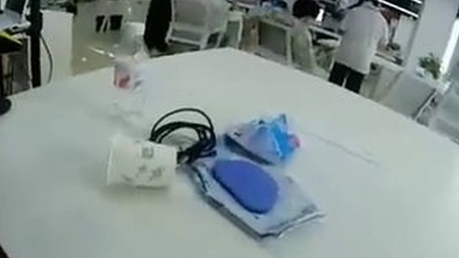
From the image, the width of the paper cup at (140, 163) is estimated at 55 millimeters.
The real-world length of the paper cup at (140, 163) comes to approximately 82 millimeters.
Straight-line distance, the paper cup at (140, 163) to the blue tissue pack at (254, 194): 154 millimeters.
